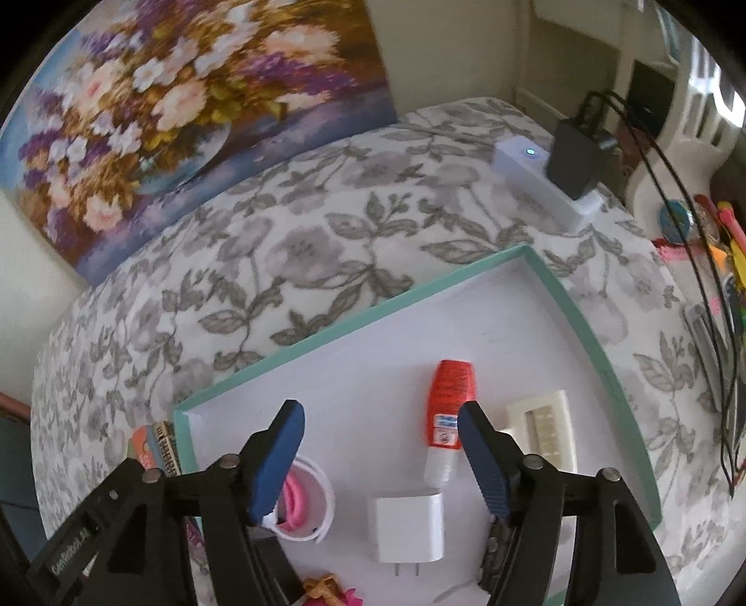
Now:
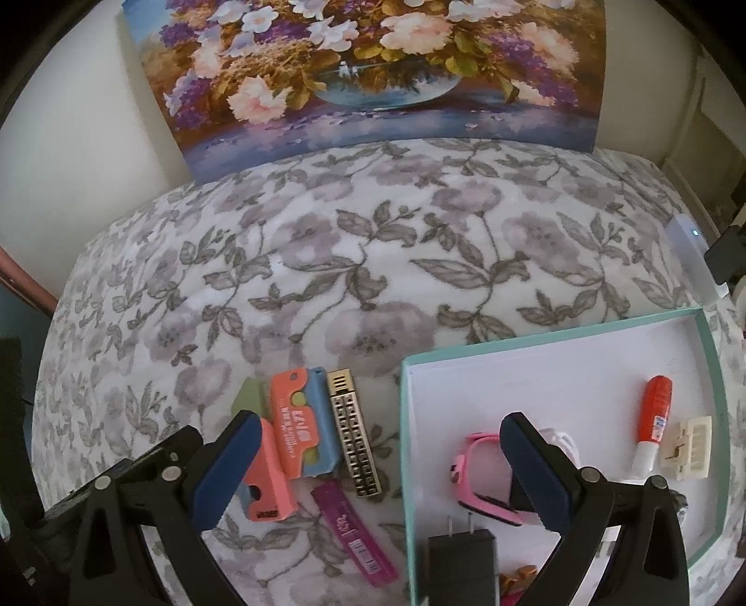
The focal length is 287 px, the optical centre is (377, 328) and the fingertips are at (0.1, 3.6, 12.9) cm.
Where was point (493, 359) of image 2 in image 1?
[243, 390]
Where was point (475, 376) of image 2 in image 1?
[235, 408]
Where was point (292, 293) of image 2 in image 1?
[142, 370]
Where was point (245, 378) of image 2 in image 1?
[129, 440]
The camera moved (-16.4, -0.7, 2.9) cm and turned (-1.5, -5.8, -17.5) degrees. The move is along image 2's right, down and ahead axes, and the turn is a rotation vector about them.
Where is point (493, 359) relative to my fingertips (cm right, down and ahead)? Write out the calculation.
Match in image 1: (243, 390)
Lens distortion: too large to triangulate
Depth ≈ 17.3 cm
Right of the camera ≈ 7.4 cm
Down from the camera ≈ 2.0 cm
Offset = (right, down, depth) - fingertips = (7.4, 2.0, 17.3) - (0.1, 3.6, 12.9) = (7.3, -1.6, 4.4) cm
If I closed now, would that point be between the fingertips? no
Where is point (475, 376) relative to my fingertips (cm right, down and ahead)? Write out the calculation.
Match in image 1: (235, 408)
Lens distortion: too large to triangulate
Depth ≈ 17.6 cm
Right of the camera ≈ 6.3 cm
Down from the camera ≈ 3.1 cm
Offset = (right, down, depth) - fingertips = (6.3, 3.1, 17.6) - (0.1, 3.6, 12.9) = (6.2, -0.5, 4.7) cm
If I closed now, would that point be between the fingertips? no
